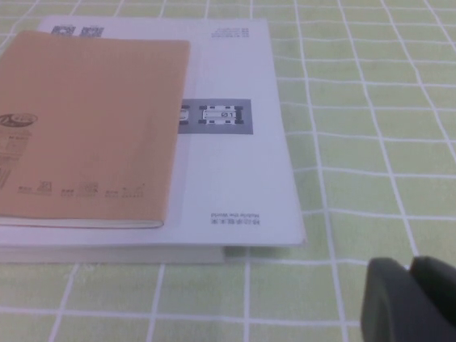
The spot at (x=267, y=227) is 2.0 cm above the tabletop.
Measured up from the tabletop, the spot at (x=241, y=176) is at 2.0 cm.
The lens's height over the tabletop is 21.4 cm.
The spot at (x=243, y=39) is 1.8 cm above the tabletop.
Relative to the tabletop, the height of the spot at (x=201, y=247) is 1.7 cm.
